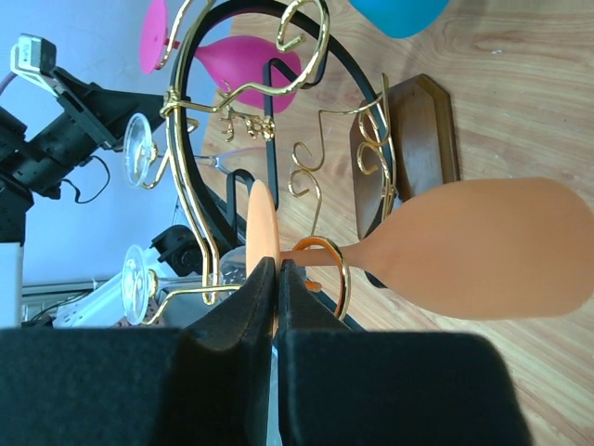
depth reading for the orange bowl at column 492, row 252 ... 16 cm
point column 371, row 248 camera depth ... 18 cm
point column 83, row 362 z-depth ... 3 cm
